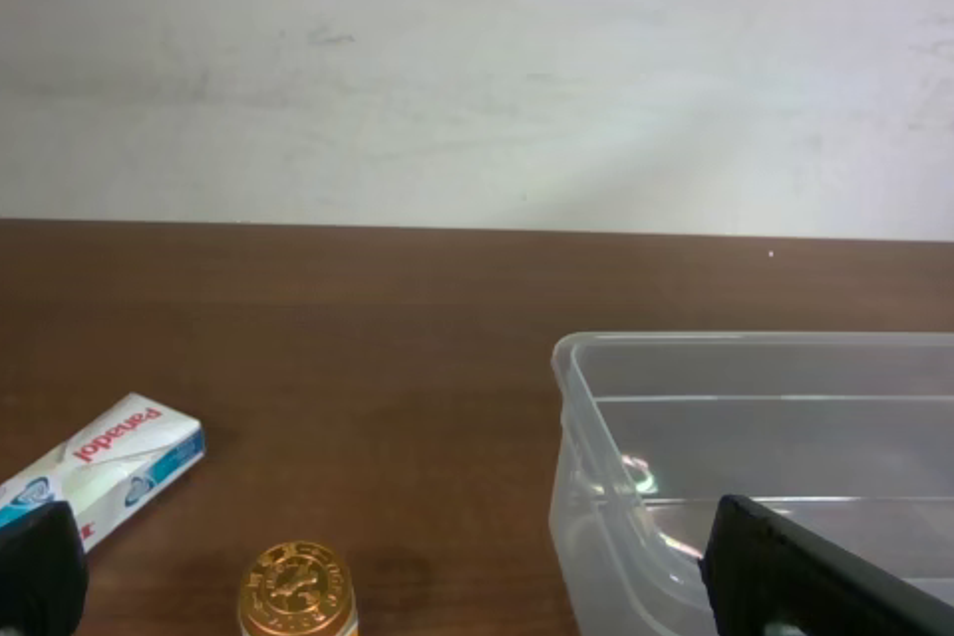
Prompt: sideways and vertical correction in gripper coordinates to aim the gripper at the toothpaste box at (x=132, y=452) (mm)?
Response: 131 millimetres left; 129 millimetres down

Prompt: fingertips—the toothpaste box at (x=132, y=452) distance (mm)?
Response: 255 millimetres

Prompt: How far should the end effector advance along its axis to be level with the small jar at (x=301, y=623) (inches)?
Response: 3.0 inches

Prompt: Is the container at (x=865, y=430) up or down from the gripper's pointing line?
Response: down

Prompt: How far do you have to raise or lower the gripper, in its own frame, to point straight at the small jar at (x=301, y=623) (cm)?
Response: 11.8 centimetres down

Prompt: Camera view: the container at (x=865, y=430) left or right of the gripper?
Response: right

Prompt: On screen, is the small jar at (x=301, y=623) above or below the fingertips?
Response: below

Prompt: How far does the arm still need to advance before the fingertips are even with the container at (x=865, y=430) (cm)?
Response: 18.5 centimetres

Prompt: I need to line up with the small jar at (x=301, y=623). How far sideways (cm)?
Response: 3.3 centimetres left

